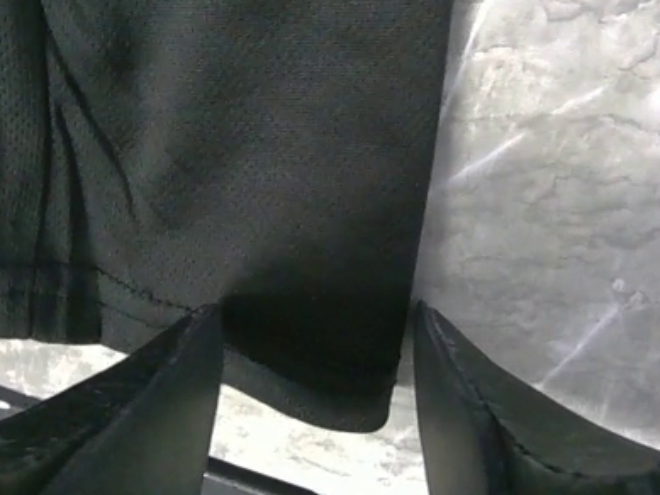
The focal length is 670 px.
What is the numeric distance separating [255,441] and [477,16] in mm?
134

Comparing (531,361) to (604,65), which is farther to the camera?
(531,361)

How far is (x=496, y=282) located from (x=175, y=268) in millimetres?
71

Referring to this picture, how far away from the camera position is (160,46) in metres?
0.128

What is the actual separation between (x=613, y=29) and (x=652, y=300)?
5.3 cm

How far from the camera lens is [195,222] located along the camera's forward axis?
14.5cm

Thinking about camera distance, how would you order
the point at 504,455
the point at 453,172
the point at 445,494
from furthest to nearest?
1. the point at 453,172
2. the point at 445,494
3. the point at 504,455

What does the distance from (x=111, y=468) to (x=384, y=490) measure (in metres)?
0.120

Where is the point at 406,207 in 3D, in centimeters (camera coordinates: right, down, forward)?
(1.5, -0.8, 13.1)

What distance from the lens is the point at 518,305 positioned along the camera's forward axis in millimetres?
139

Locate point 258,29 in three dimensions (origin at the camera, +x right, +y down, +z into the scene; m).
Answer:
(-0.013, -0.040, 0.121)

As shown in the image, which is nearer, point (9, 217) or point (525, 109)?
point (525, 109)

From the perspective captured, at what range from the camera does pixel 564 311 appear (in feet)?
0.444

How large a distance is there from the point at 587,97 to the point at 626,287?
1.53 inches

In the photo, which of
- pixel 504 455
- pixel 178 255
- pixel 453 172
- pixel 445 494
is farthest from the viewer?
pixel 178 255

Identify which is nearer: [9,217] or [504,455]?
[504,455]

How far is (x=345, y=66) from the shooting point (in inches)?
4.73

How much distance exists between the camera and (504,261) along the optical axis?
135mm

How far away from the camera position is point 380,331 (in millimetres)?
146

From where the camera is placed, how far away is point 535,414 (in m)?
0.086

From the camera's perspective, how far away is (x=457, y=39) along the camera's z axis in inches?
4.57

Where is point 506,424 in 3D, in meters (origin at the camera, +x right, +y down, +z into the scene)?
(0.022, 0.022, 0.082)

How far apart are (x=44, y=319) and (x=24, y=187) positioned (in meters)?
0.033
